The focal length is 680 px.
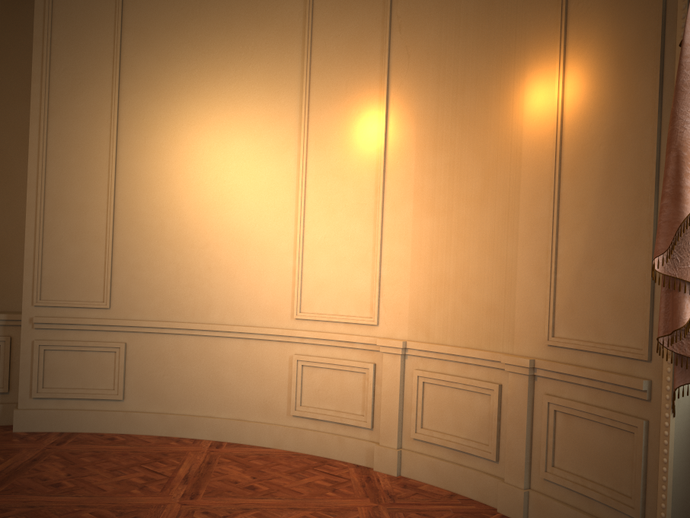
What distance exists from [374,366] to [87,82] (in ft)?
10.3

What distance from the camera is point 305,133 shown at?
4990mm

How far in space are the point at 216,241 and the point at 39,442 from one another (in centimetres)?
193

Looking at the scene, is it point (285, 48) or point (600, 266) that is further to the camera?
point (285, 48)

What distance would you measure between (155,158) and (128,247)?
73cm

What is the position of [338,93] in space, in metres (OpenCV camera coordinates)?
(-0.05, -1.19, 4.89)

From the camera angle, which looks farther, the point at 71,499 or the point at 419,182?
the point at 419,182

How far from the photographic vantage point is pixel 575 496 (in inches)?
132

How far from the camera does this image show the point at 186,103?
17.5 feet

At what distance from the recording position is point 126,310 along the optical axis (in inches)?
210

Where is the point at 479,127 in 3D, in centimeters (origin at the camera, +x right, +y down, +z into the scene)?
(82, -80, 411)

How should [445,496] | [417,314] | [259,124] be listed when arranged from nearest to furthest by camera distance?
1. [445,496]
2. [417,314]
3. [259,124]

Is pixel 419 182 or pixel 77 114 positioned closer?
pixel 419 182

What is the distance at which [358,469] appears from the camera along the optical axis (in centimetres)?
450

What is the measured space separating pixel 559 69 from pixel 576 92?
0.60 feet

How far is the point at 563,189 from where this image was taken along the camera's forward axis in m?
3.55

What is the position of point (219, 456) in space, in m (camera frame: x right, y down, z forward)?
(-0.87, 1.38, 4.70)

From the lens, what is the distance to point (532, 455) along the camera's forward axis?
364cm

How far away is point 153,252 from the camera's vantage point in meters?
5.32

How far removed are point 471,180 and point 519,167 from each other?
1.23 feet

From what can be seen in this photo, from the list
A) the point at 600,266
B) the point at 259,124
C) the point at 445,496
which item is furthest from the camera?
the point at 259,124

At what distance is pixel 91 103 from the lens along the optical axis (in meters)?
5.37

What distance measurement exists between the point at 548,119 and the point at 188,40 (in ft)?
9.88
